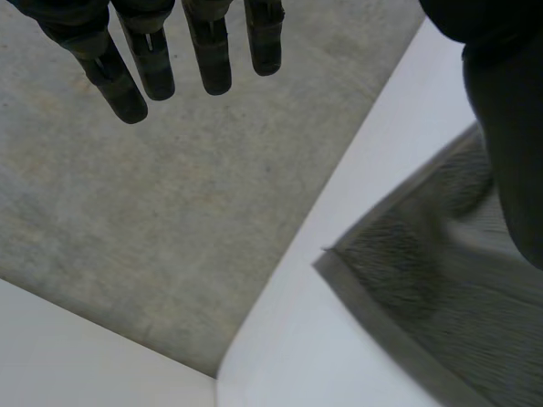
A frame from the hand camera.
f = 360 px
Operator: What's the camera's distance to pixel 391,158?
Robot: 43.9cm
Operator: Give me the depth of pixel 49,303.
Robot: 54.1cm
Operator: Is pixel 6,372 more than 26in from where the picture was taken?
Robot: No
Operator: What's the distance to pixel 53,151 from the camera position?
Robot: 54.2cm
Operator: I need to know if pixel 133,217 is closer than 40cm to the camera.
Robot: No
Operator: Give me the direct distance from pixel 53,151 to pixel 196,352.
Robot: 39.7cm
